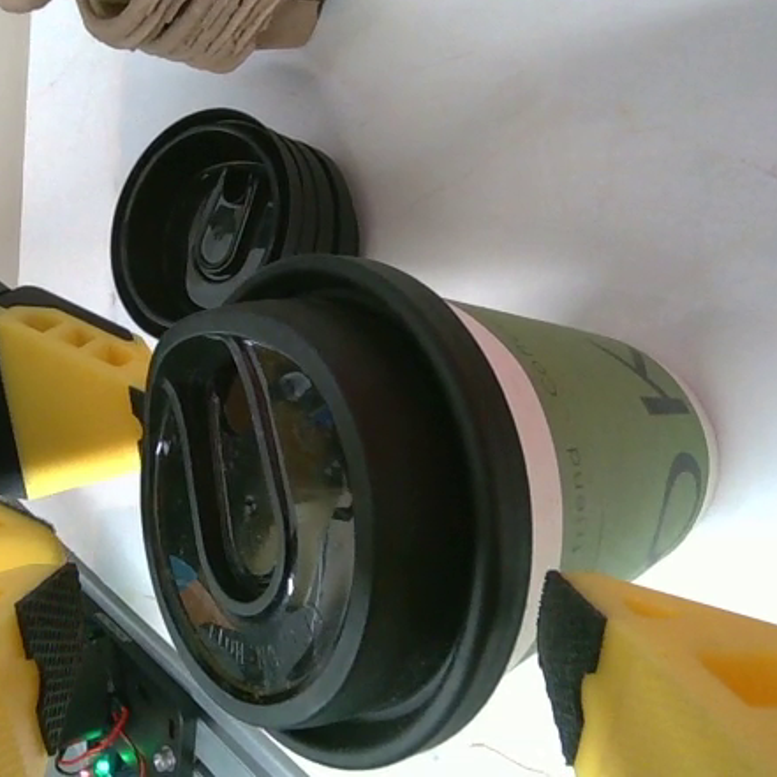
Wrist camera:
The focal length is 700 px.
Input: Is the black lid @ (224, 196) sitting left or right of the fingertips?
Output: Easy: left.
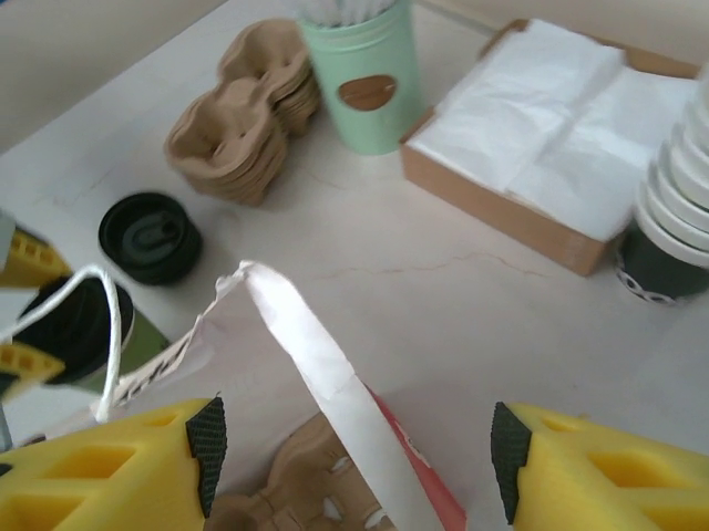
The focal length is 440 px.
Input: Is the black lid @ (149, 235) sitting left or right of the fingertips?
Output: Easy: left.
